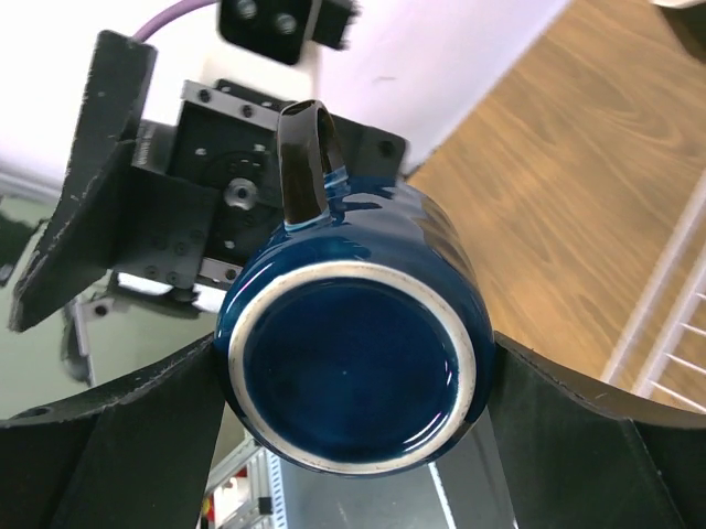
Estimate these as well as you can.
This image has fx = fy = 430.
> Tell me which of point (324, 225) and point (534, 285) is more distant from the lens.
point (534, 285)
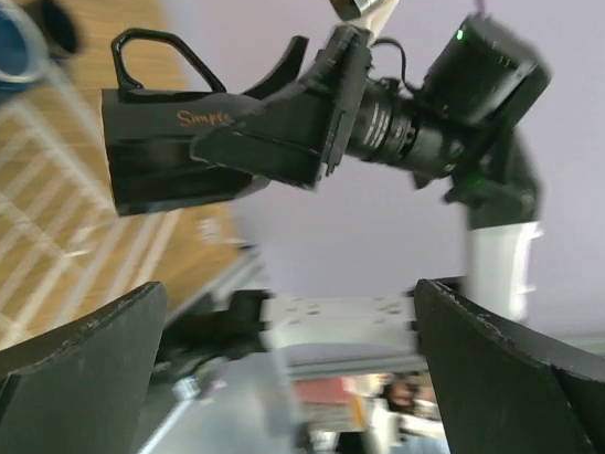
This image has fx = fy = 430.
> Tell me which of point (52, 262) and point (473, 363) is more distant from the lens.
point (52, 262)
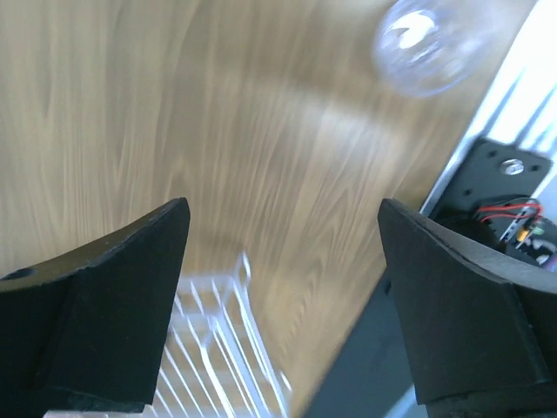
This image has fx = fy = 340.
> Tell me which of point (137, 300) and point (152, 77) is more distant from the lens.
point (152, 77)
